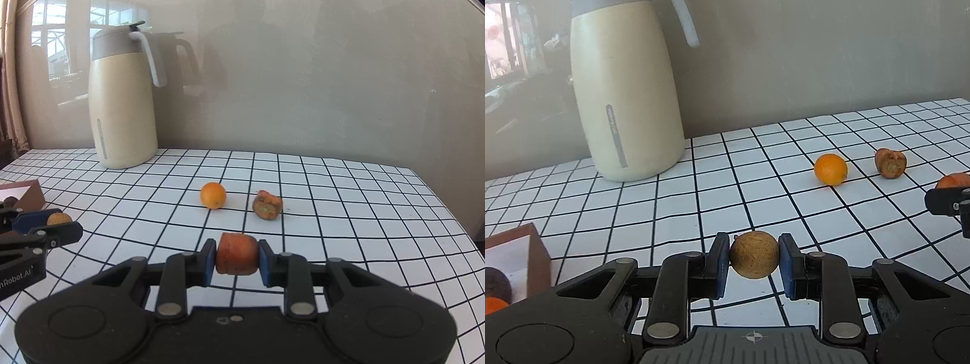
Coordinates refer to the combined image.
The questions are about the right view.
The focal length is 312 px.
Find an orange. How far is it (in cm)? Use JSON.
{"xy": [830, 169], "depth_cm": 31.2}
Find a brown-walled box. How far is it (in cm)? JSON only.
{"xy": [536, 255], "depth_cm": 20.9}
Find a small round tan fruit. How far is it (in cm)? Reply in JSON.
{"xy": [754, 255], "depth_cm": 12.8}
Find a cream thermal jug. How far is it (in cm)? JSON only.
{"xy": [626, 74], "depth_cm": 31.5}
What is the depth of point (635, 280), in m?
0.088
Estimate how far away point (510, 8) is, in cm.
33.6
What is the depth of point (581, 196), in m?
0.349
